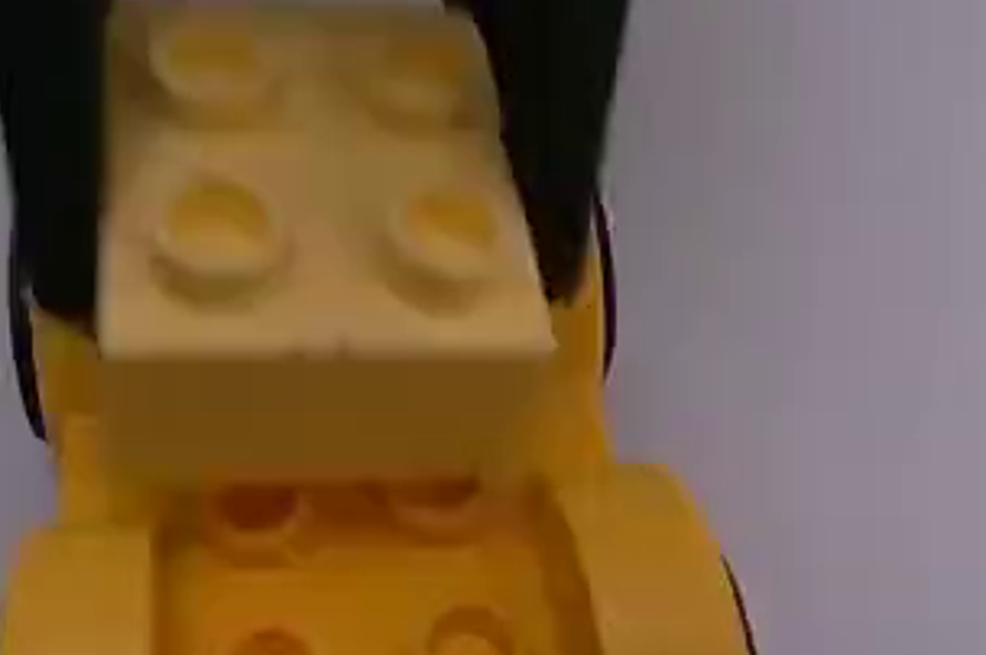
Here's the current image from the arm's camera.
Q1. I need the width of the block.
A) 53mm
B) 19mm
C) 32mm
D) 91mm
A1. C) 32mm

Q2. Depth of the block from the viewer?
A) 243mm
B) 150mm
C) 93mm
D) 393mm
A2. C) 93mm

